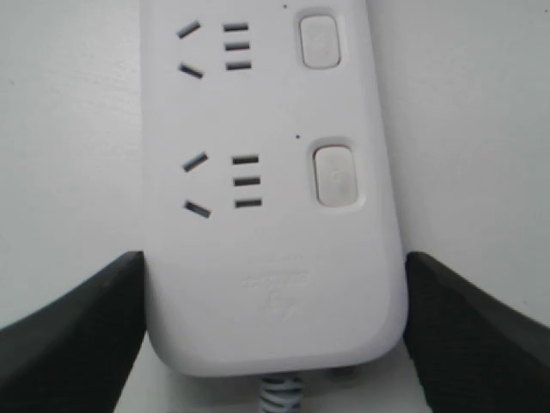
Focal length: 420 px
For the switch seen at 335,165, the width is 0.011 metres.
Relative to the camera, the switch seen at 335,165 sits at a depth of 0.115 metres.
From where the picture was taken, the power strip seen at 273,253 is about 0.111 metres away.
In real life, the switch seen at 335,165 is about 0.017 metres long.
